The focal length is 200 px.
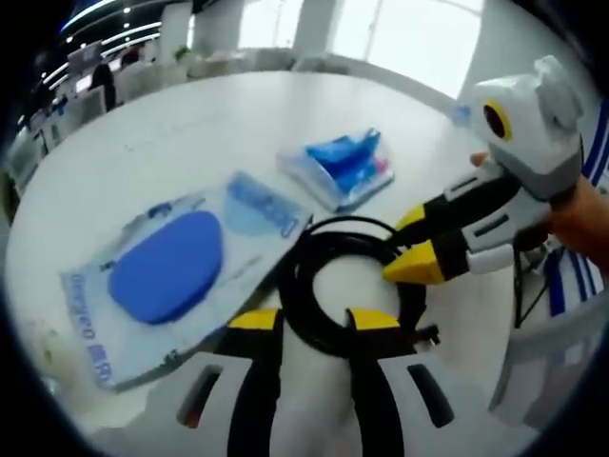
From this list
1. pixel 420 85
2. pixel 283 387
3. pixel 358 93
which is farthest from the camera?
pixel 420 85

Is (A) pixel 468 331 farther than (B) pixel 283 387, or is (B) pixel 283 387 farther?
(A) pixel 468 331

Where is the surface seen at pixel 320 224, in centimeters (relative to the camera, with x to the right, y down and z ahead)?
(0.6, 0.0, 16.2)

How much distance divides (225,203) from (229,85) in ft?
2.088

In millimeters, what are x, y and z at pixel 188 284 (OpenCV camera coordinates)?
(-80, 39, 109)

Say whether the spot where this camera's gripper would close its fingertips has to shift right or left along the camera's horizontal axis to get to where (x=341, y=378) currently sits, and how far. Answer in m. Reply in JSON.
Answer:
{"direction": "right", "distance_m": 0.020}

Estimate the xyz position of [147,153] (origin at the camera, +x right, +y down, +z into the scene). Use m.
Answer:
(-0.250, -0.105, 0.215)

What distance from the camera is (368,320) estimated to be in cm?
9.4

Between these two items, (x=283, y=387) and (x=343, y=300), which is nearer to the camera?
(x=283, y=387)

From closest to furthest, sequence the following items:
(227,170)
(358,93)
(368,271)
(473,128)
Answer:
1. (368,271)
2. (227,170)
3. (358,93)
4. (473,128)

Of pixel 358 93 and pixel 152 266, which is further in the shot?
pixel 358 93

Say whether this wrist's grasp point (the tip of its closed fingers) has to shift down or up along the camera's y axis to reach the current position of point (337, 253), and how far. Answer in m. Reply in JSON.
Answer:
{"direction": "up", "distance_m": 0.026}

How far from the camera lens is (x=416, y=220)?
0.495ft

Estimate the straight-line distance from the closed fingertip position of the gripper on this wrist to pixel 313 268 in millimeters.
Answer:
28

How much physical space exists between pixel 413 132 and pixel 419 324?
0.502 m

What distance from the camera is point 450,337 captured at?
0.392 feet

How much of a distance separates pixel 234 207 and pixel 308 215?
0.217 ft

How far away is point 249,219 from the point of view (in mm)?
153

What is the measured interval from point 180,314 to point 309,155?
170 mm

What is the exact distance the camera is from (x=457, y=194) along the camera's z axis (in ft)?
0.420

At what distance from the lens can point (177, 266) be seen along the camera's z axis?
0.115 meters

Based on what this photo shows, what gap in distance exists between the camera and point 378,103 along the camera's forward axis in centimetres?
64.4

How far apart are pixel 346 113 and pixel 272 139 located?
25.9 centimetres

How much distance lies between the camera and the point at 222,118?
313 millimetres

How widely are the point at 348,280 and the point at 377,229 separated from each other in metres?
0.065

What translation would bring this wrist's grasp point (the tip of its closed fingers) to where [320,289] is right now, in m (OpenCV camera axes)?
(0.008, -0.004, 0.014)

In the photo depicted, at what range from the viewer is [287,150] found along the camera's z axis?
256 mm
